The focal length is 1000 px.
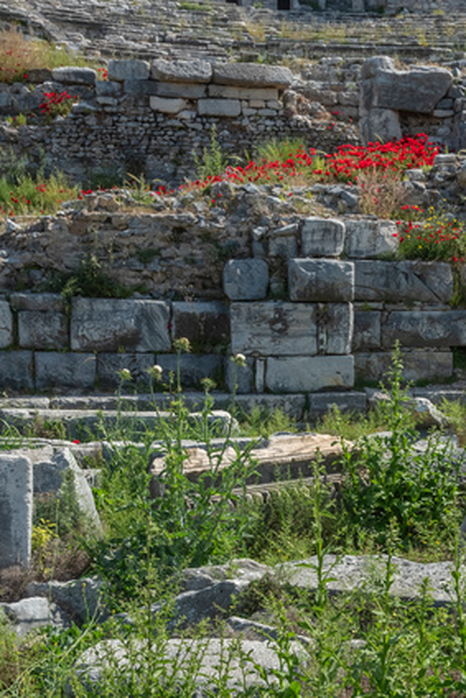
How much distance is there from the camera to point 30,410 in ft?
29.4

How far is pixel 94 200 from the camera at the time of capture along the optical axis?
447 inches

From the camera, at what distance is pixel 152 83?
15590 millimetres

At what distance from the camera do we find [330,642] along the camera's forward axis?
3.15m

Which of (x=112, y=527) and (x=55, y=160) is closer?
(x=112, y=527)

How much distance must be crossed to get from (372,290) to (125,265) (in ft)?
8.32

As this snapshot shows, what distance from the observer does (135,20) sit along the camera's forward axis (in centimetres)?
2385

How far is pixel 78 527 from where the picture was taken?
6.26 metres

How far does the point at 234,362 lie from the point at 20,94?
7.95 meters

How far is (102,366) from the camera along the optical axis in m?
10.4

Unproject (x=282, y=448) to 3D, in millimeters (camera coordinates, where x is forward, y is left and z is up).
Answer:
(7135, -348, -707)

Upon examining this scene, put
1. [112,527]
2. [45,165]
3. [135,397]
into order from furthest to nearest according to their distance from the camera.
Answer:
[45,165] > [135,397] > [112,527]

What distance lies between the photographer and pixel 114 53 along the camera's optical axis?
2090 cm

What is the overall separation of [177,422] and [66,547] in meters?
1.17

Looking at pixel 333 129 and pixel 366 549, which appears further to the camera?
pixel 333 129

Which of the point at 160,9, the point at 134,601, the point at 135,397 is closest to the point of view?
the point at 134,601

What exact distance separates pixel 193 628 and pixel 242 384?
5714 mm

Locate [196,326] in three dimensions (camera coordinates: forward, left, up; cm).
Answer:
(1038, 35, 20)

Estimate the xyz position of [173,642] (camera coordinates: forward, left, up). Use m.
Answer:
(4.38, 0.27, -1.30)

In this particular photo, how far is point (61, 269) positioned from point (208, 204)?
66.2 inches

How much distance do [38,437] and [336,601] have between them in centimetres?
447

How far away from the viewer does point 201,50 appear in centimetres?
2193

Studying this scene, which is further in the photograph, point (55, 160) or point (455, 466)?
point (55, 160)
